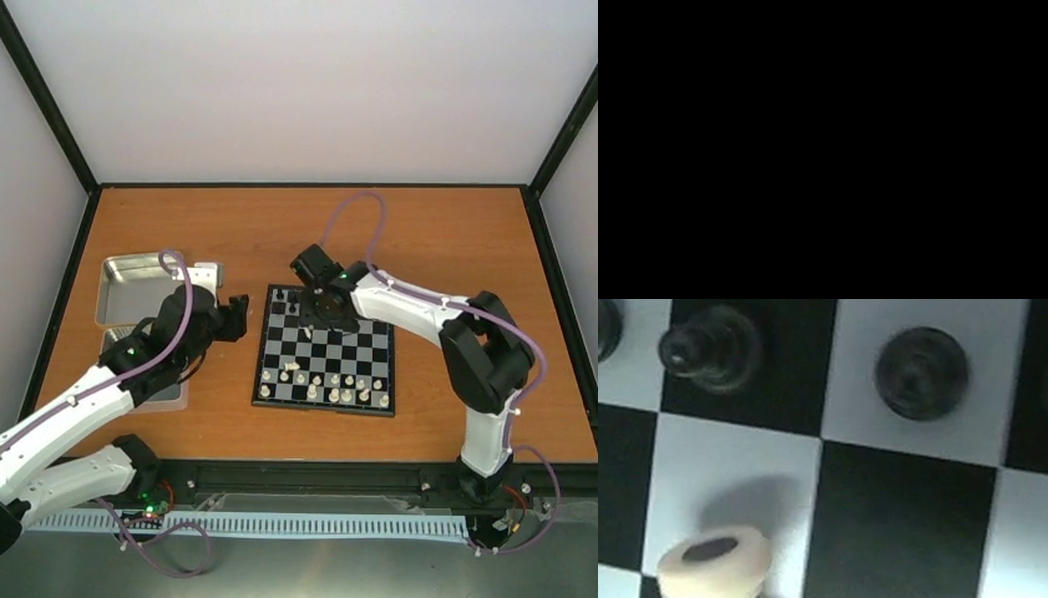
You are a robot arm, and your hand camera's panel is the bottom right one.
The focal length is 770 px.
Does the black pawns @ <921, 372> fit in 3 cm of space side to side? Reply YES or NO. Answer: YES
